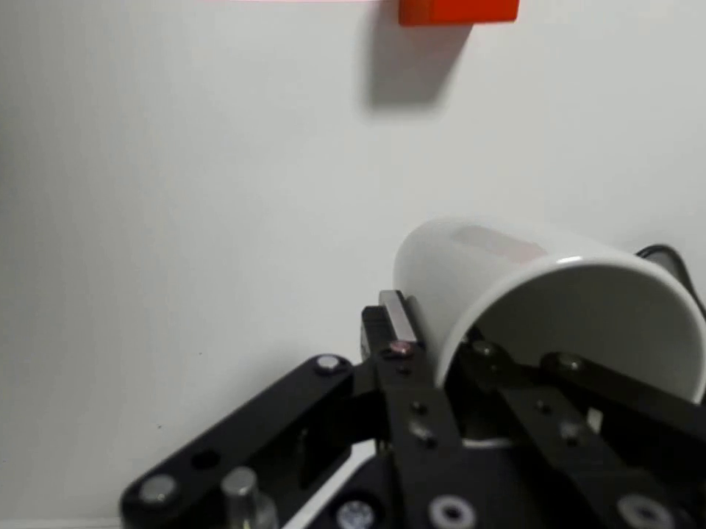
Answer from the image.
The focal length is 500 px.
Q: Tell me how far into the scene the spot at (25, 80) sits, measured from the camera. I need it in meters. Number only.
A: 0.266
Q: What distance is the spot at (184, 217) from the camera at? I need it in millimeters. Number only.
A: 319
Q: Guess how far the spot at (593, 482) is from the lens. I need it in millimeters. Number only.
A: 78
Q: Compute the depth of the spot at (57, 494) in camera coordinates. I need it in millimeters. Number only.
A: 381
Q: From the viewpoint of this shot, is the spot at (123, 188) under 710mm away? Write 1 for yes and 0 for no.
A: 1
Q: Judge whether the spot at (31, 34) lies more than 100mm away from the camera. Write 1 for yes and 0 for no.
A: 1
